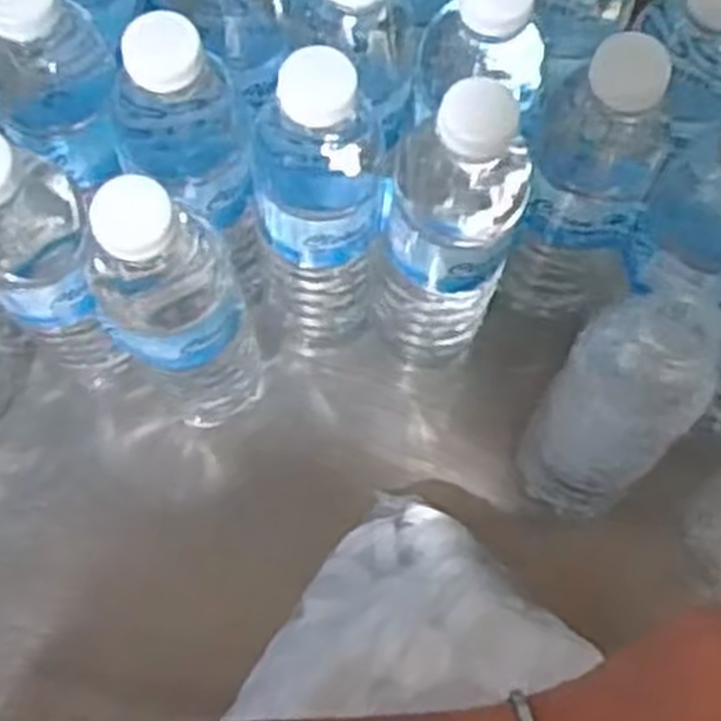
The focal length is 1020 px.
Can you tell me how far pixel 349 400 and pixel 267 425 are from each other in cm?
5.0

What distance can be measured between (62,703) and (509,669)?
0.780ft

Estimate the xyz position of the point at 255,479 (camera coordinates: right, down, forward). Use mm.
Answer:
(-60, 68, 578)

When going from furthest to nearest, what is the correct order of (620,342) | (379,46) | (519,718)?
(379,46) > (620,342) > (519,718)

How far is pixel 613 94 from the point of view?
1.393ft

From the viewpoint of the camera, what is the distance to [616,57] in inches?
16.56

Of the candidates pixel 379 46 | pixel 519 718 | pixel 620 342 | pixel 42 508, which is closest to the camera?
pixel 519 718

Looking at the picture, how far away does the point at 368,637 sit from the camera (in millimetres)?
466

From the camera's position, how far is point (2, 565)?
54.3cm

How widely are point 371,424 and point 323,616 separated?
13.3 cm

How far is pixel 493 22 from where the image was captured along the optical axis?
1.395 feet

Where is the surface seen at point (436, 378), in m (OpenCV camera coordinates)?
(0.044, 0.011, 0.596)

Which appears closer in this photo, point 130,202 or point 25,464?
point 130,202

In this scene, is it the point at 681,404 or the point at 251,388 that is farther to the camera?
the point at 251,388

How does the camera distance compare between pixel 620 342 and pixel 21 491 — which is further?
pixel 21 491

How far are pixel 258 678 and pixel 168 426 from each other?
0.16 m

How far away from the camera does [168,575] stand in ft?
1.83

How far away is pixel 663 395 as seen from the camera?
408mm

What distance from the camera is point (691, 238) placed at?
1.532 feet

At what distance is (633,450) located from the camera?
0.44 meters

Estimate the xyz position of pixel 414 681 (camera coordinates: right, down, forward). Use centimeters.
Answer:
(2.4, 14.5, 45.2)

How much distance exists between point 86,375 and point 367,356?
16.1cm

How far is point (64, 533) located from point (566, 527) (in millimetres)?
275
